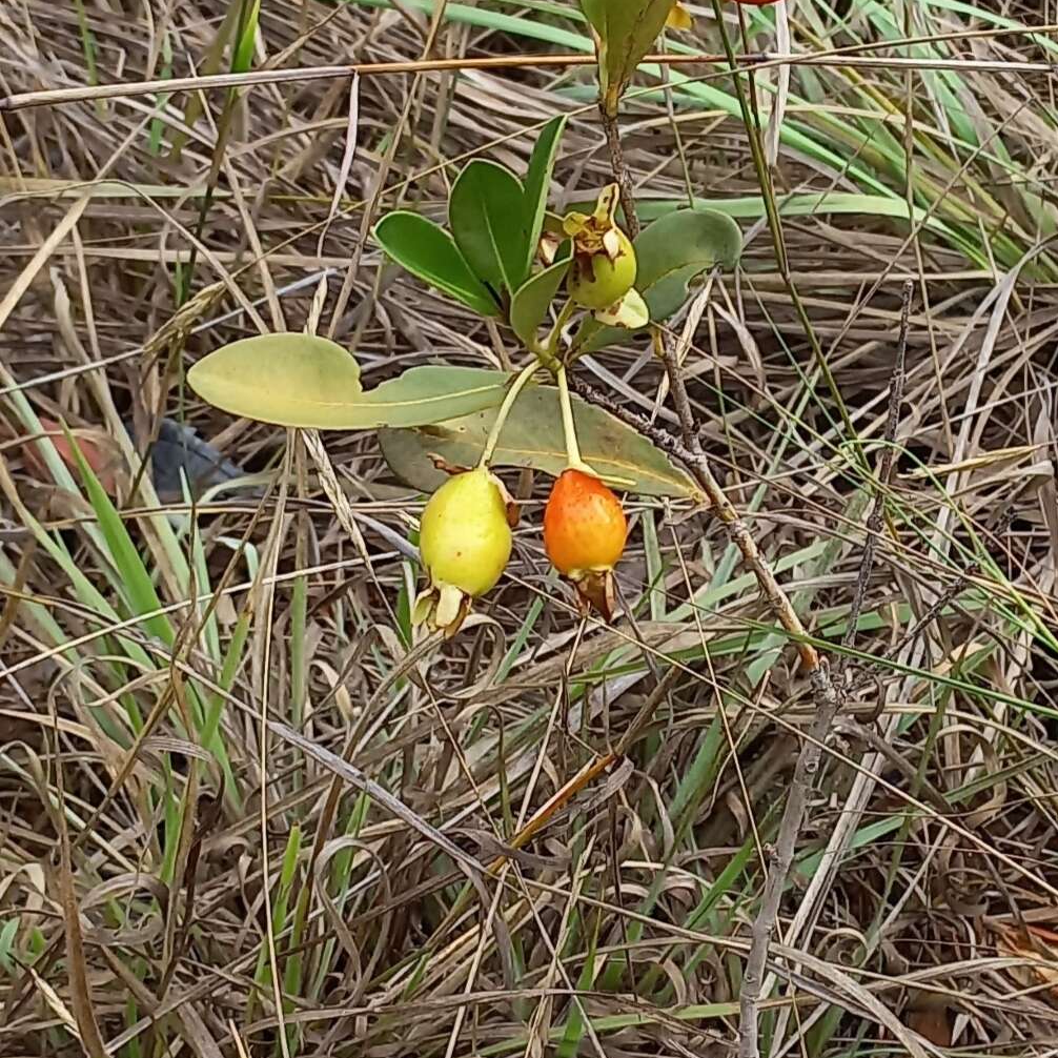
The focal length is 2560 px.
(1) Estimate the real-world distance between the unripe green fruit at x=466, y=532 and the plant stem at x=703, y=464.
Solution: 2.3 in
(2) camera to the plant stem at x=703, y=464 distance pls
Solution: 16.0 in
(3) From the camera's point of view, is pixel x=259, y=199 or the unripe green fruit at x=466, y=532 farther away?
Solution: pixel x=259, y=199
